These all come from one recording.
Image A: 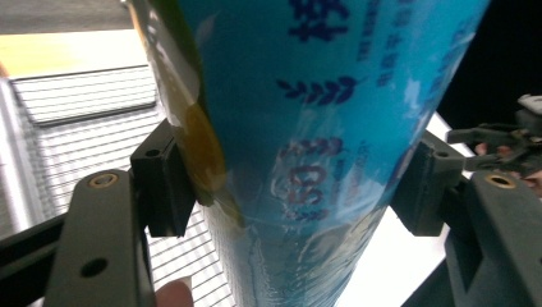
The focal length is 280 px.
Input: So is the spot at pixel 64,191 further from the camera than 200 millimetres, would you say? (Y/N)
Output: Y
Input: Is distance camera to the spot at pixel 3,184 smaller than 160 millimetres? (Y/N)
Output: N
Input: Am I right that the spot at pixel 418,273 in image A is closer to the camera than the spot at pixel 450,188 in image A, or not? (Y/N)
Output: N
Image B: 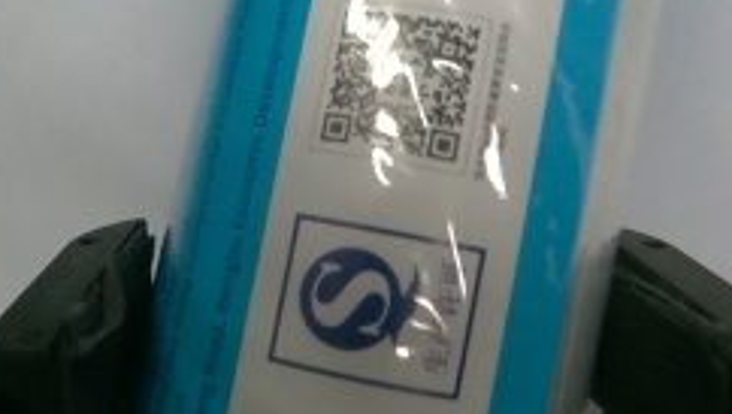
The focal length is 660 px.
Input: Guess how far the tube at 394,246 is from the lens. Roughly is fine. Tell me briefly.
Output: Around 69 millimetres.
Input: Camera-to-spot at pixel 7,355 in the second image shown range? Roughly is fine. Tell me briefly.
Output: Close to 61 millimetres.
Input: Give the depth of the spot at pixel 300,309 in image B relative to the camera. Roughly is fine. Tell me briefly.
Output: Roughly 69 millimetres from the viewpoint.
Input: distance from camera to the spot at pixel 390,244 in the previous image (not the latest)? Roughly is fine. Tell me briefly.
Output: Approximately 434 millimetres.
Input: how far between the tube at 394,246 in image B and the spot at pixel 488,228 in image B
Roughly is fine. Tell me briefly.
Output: 10 millimetres
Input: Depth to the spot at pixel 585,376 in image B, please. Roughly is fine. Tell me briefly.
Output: About 86 millimetres from the camera.
